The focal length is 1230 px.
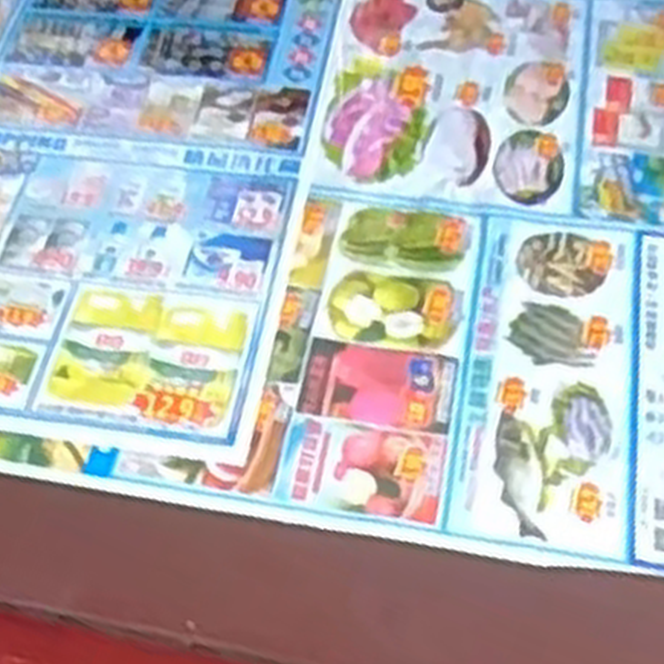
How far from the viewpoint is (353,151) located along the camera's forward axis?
49.3 centimetres

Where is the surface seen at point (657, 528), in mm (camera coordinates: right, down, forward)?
(96, 59, 379)

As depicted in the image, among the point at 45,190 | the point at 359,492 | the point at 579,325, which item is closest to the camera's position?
the point at 359,492

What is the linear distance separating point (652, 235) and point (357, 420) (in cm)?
13.7

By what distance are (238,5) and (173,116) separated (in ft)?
0.267

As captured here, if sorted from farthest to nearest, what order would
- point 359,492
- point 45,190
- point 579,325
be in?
point 45,190 → point 579,325 → point 359,492

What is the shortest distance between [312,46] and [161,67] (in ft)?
0.216

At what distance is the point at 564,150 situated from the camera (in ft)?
1.621

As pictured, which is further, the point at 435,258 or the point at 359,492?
the point at 435,258

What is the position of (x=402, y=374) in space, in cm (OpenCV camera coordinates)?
(2.3, 1.4, 41.7)

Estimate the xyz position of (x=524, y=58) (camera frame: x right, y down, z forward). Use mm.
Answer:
(79, -114, 532)

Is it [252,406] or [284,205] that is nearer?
[252,406]

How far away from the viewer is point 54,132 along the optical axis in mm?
500

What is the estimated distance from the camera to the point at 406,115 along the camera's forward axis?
51.0 cm

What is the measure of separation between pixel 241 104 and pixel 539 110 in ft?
0.393

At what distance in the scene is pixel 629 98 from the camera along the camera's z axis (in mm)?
515

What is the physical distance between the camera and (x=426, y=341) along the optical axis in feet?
1.403

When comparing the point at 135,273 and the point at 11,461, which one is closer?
the point at 11,461

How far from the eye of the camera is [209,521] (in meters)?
0.375

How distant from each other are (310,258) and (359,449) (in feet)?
0.287

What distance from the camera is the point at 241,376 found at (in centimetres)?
41.5

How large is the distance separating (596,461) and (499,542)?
0.143 feet

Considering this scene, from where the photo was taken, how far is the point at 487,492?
38.7 cm
